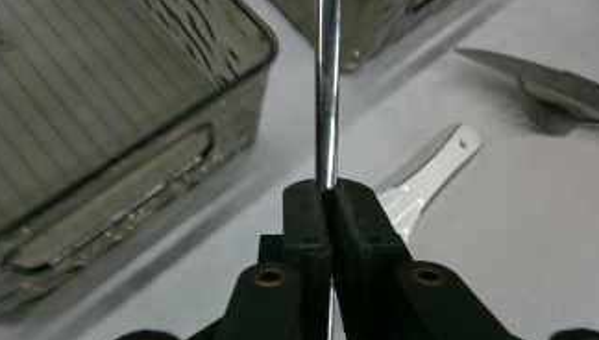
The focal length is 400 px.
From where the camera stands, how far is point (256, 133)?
20.6 centimetres

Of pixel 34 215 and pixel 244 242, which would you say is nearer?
pixel 34 215

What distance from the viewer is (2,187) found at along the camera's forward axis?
0.609 ft

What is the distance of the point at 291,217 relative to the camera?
80mm

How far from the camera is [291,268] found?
0.221 ft

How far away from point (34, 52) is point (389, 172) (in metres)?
0.20

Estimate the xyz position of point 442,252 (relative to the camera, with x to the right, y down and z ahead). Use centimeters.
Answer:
(7.5, 4.3, 21.1)

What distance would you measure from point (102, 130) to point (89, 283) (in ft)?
0.25

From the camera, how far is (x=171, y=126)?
0.428 feet

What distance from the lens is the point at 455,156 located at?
0.22 meters

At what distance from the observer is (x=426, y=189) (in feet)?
0.70

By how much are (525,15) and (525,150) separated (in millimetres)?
104

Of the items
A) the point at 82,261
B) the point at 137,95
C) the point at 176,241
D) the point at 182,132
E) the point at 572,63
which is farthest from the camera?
the point at 572,63

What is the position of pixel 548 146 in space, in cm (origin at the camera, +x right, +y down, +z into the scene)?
(15.1, -1.4, 24.5)

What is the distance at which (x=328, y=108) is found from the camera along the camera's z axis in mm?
90

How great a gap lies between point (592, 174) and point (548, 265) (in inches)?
2.71

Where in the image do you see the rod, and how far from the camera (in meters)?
[326,74], 0.089 meters

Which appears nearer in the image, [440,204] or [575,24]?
[440,204]
